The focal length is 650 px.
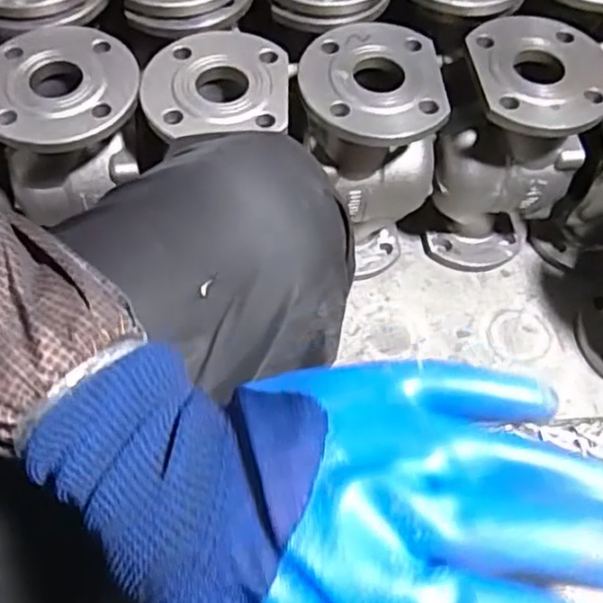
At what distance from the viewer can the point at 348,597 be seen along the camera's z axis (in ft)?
0.60

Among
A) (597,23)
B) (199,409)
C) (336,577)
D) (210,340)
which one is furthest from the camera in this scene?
(597,23)

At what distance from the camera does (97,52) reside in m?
0.66

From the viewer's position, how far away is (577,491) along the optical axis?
0.674 ft

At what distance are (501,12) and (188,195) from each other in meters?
0.54

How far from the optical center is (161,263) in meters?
0.31

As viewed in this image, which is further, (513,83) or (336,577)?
(513,83)

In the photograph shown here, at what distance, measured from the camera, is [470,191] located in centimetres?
75.2

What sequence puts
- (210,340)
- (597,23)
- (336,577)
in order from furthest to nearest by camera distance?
(597,23) → (210,340) → (336,577)

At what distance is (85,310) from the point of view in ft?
0.79

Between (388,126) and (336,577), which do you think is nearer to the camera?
(336,577)

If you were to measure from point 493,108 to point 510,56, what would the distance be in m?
0.08

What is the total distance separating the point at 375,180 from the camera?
0.72 meters

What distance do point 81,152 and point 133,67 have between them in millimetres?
103

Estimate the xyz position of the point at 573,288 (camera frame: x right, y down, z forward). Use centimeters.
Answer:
(36.0, -1.7, 88.2)

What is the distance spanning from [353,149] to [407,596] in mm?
561

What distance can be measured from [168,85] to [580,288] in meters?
0.59

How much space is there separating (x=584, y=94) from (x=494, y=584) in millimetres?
598

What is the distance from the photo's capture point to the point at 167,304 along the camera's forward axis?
0.30 m

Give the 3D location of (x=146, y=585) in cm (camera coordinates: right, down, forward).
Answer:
(-5.0, 9.0, 20.8)

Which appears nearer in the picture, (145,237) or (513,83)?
(145,237)

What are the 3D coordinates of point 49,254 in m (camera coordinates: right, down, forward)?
(-0.104, -0.019, 0.266)

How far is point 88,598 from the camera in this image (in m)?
0.36
